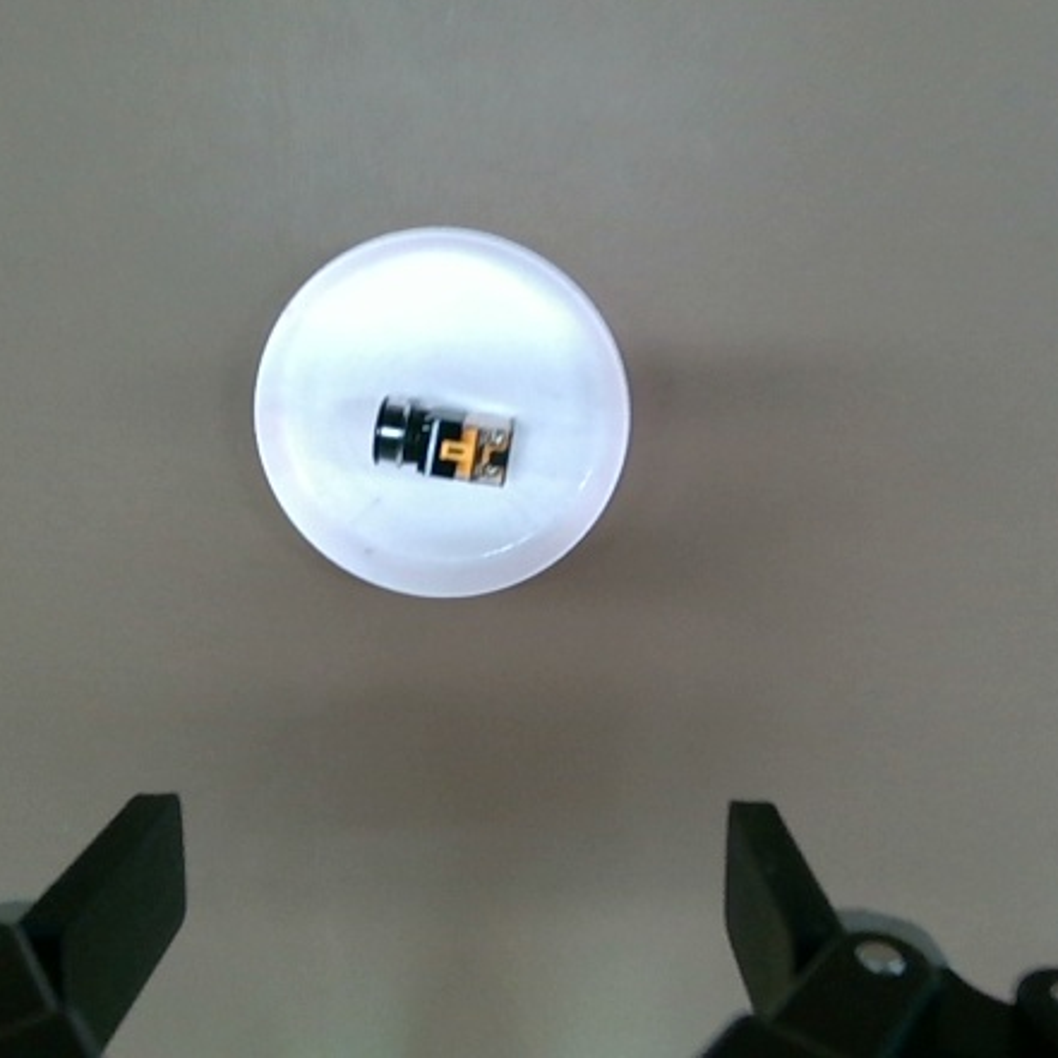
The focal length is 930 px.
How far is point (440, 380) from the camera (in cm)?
47.4
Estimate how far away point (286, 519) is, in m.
0.49
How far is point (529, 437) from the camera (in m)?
0.48
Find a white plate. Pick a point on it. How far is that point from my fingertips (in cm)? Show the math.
Where the fingertips would meet: pixel (462, 824), depth ≈ 16.4 cm
White plate: pixel (440, 315), depth ≈ 46.5 cm
Forward = object depth - fingertip depth = 46.5 - 16.4 = 30.1 cm
Right of the fingertips ≈ -3.1 cm
Down from the fingertips ≈ -14.5 cm
Straight-line distance = √(forward² + right² + down²) = √(30.1² + (-3.1)² + (-14.5)²) = 33.6 cm
